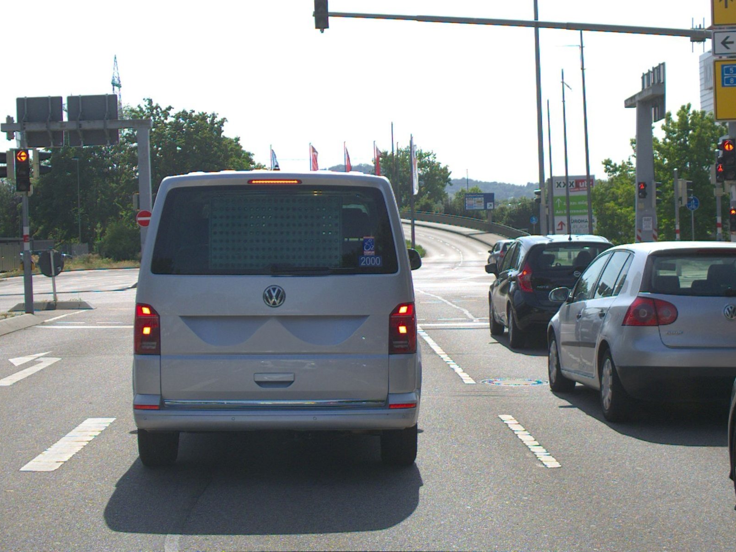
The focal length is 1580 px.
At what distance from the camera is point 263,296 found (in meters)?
9.79

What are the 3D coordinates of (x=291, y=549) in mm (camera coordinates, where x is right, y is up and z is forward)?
(-380, -1349, 7810)

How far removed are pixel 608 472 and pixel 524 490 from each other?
1017 millimetres

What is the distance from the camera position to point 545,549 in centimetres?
788

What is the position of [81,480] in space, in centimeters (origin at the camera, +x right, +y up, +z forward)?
(-181, -129, 996)

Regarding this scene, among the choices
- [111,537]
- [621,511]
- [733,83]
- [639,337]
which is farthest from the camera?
[733,83]

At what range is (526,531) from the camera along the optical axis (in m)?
8.26

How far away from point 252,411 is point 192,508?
0.89 m

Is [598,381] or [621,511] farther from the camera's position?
[598,381]

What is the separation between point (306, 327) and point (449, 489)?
1332 mm

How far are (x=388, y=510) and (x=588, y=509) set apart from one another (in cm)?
114

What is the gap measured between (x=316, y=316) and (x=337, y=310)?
24 centimetres

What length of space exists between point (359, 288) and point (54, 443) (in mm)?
3115

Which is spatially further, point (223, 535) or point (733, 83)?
point (733, 83)

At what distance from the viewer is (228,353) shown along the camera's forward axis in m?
9.80

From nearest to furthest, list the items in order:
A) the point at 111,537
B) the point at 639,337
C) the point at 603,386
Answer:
the point at 111,537
the point at 639,337
the point at 603,386

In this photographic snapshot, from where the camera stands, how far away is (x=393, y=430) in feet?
32.1

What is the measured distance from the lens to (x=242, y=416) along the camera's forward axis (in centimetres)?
970

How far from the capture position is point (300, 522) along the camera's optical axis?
27.8ft

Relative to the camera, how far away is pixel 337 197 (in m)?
9.90

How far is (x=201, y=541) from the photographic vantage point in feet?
26.7

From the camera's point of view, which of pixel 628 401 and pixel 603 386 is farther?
pixel 603 386

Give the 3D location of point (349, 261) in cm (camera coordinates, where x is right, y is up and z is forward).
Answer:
(-12, 9, 986)
